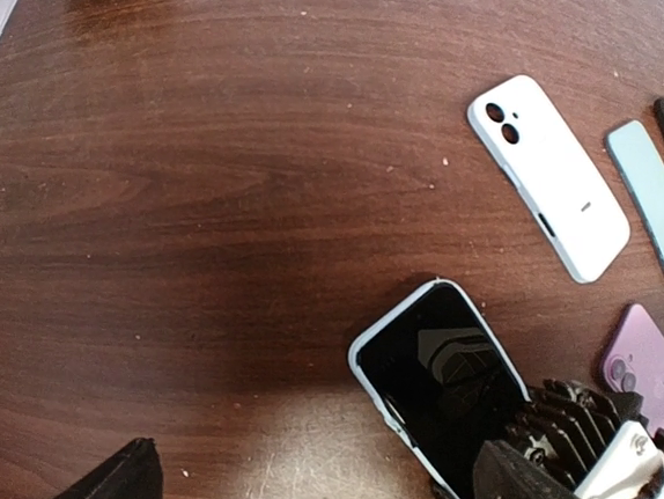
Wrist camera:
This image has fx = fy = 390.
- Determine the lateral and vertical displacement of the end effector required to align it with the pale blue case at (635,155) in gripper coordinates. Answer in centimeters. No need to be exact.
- Shift 28 cm to the right and 7 cm up.
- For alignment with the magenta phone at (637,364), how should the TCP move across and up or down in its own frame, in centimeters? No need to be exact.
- To center the magenta phone at (637,364) on the tool axis, the gripper moves 24 cm to the right and 7 cm down.
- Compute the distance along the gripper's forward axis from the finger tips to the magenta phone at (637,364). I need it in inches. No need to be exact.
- Roughly 4 in.
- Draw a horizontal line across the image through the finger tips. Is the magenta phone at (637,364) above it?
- Yes.
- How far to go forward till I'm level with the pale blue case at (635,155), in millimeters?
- Around 209 mm forward.
